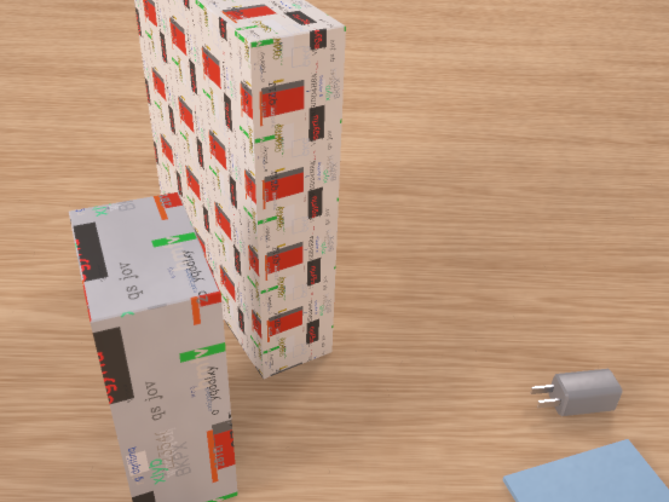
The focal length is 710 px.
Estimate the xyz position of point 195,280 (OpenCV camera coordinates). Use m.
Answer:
(-0.068, 0.014, 0.351)

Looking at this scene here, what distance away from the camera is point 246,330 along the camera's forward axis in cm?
52.7

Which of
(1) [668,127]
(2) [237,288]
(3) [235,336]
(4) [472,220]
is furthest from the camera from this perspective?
(1) [668,127]

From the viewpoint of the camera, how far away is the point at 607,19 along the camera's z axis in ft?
3.889

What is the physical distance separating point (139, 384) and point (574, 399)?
0.976 ft

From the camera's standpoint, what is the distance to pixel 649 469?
0.466 meters

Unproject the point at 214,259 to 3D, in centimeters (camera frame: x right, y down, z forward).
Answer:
(-9.2, 0.6, 54.5)

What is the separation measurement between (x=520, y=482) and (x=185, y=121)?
0.334 m

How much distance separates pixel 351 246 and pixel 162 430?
0.310 meters

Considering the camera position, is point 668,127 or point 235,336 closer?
point 235,336

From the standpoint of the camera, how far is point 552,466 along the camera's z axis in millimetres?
466

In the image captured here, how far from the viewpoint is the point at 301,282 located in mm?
488

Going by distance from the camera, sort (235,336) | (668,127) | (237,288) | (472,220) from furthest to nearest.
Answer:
1. (668,127)
2. (472,220)
3. (235,336)
4. (237,288)

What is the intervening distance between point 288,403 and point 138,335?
7.46 inches

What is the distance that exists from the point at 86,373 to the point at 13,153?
1.164 ft

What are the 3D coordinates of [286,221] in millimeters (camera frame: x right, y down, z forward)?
(-31, -18, 450)

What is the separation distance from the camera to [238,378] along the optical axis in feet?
1.722

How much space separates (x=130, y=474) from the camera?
39.7 cm

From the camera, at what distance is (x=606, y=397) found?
1.626 ft

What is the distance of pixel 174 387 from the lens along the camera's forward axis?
371 millimetres

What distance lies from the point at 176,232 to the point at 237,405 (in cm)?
17.1

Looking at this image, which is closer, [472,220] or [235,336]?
[235,336]
